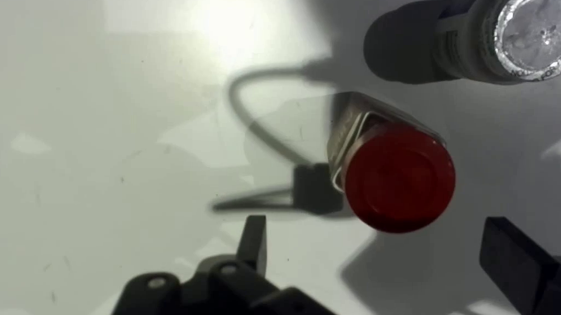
(1) Work out how much farther the spot at [122, 68] lies from the camera than the small white bottle at pixel [542, 32] does.
Solution: 10.2 cm
(2) Distance from camera: which is greater, the spot at [404, 96] or the spot at [356, 296]?
Solution: the spot at [356, 296]
(3) If I'm looking through this camera, how far away is the spot at [239, 111]?
Solution: 26.2 cm
(4) Report the depth value at the spot at [273, 305].
Solution: 9.0 cm
(5) For the spot at [72, 171] and the spot at [538, 45], whose distance to the camera is larger?
Solution: the spot at [72, 171]
